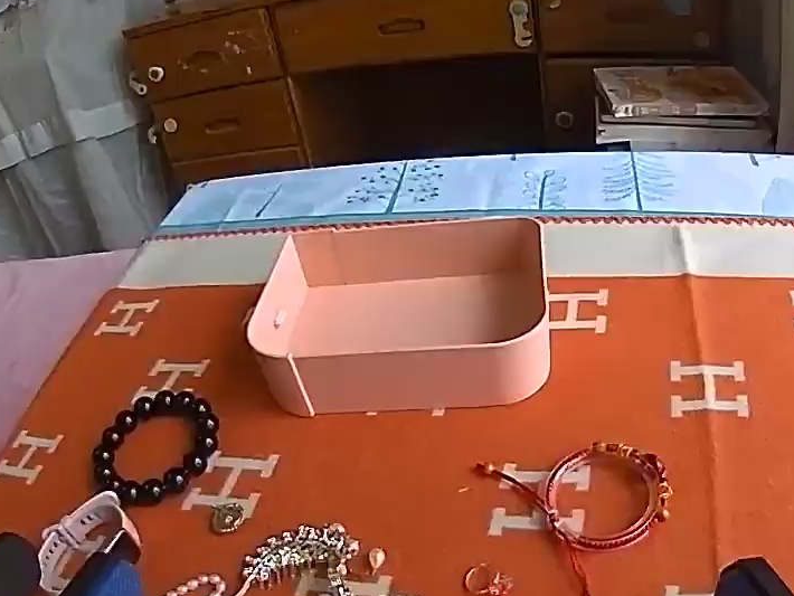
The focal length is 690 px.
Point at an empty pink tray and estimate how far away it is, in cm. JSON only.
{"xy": [511, 363], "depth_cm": 36.9}
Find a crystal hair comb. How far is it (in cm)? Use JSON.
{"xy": [302, 589], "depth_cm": 32.3}
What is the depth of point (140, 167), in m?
1.477
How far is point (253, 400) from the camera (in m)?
0.429
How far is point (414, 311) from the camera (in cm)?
46.5
